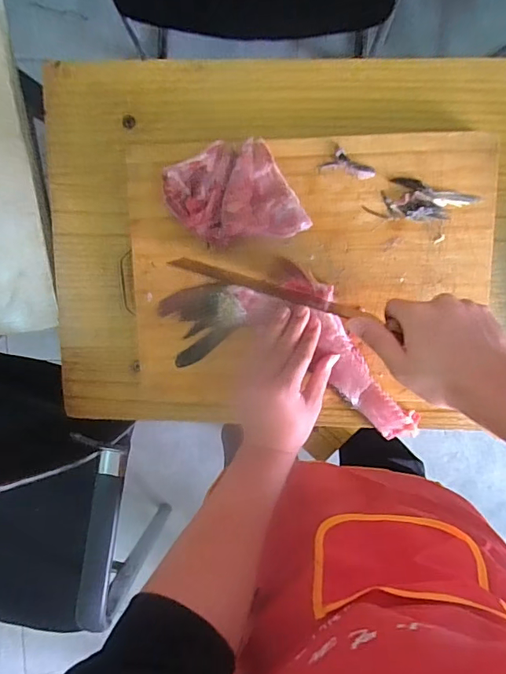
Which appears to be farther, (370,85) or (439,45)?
(439,45)

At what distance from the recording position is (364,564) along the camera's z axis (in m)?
0.47

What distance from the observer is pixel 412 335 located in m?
0.37

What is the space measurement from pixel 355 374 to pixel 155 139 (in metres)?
0.33

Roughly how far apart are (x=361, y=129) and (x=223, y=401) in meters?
0.34

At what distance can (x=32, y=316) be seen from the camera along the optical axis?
54.2 cm

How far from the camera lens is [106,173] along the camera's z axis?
1.675 ft

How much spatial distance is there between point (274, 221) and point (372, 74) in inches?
7.30

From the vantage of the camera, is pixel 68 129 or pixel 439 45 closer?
pixel 68 129

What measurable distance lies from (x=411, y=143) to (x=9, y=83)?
0.43 metres

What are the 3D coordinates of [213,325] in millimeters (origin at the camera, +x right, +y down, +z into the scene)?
(-44, -13, 504)

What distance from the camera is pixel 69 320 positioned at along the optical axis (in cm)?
53.4

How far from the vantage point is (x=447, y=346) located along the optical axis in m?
0.36

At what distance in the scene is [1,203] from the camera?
522 mm

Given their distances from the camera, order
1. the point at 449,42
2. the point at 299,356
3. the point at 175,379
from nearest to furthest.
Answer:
the point at 299,356
the point at 175,379
the point at 449,42

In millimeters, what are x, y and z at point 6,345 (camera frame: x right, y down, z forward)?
(-700, 23, 1305)

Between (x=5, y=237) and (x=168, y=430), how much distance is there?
0.92m

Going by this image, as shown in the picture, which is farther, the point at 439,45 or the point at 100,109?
the point at 439,45

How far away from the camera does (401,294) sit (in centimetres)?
48.7

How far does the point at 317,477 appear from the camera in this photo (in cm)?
74.3

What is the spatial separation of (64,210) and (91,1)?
3.508ft

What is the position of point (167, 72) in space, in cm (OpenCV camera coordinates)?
(-9.0, -27.9, 48.4)

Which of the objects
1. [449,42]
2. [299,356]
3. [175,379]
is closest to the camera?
[299,356]
